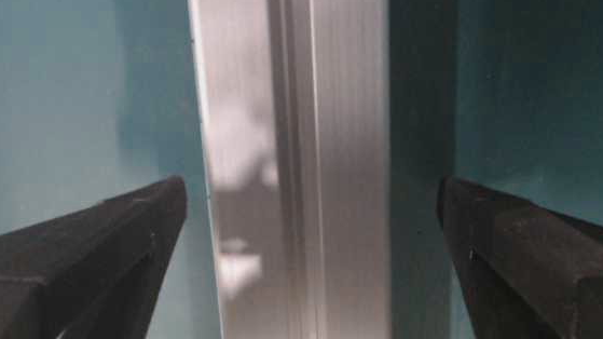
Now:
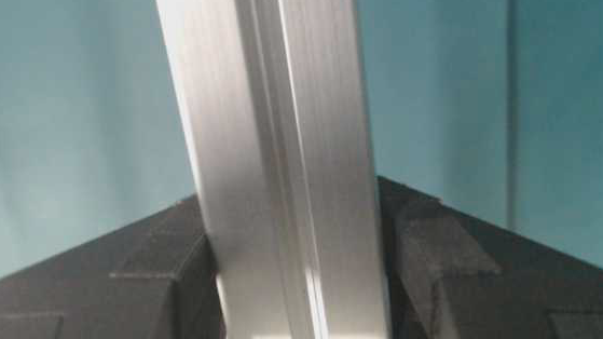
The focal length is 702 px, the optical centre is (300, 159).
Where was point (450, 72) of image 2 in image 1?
out of view
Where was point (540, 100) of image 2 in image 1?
out of view
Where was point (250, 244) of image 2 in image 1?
moved
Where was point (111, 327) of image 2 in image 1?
on the gripper
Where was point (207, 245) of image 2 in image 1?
on the gripper
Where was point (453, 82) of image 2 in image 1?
out of view
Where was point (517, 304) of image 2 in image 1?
on the gripper
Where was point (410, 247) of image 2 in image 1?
on the gripper
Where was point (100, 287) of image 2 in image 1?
on the gripper
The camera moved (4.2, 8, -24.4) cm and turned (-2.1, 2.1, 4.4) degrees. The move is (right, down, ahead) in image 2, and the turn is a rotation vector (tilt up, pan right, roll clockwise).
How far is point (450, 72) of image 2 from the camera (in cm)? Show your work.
Same point in image 1: out of view, so can't triangulate
Estimated depth ≈ 38.9 cm
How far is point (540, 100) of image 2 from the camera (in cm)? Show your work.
Same point in image 1: out of view, so can't triangulate
Estimated depth ≈ 39.6 cm
